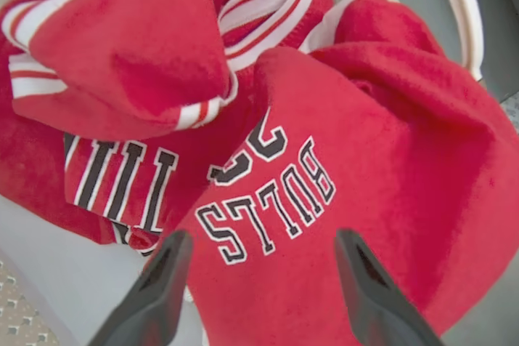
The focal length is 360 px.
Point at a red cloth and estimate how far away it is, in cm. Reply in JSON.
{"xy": [385, 153], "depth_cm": 15.9}
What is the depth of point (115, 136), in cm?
14.7
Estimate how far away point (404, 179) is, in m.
0.158
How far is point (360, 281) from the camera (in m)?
0.084
